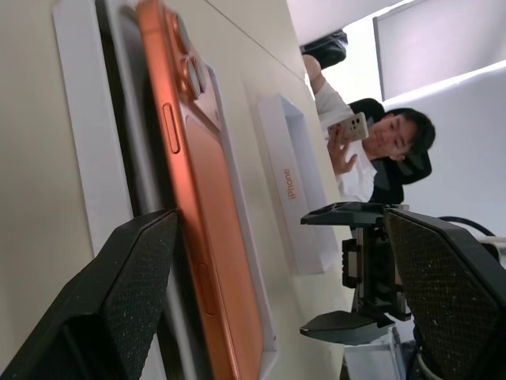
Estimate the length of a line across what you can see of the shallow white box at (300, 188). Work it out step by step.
True size ≈ 19.1 cm
Edges: (277, 95), (321, 272)
Apparent size = √((321 − 277)² + (272 − 95)²) = 182 px
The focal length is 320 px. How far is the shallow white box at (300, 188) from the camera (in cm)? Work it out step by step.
Depth = focal length × true size ÷ apparent size = 320 × 19.1 ÷ 182 = 33.6 cm
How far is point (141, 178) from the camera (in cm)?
11.3
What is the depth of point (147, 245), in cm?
7.6
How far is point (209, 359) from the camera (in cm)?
11.4
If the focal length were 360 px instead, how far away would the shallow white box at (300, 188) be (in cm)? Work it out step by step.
Depth = focal length × true size ÷ apparent size = 360 × 19.1 ÷ 182 = 37.8 cm
